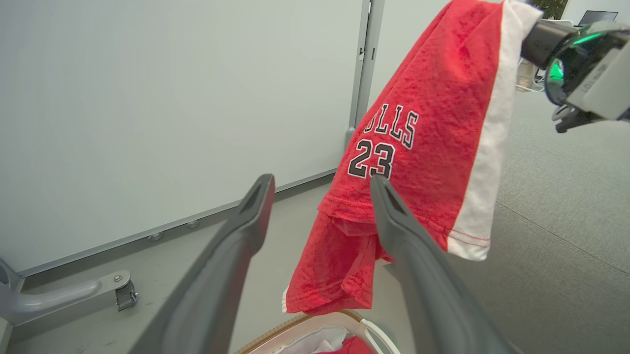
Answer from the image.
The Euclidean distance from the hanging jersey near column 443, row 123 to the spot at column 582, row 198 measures 421 mm.
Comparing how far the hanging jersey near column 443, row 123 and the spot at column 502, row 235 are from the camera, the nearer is the hanging jersey near column 443, row 123.
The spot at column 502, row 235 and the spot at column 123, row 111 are 740 mm apart.
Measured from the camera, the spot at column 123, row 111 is 471 mm away.
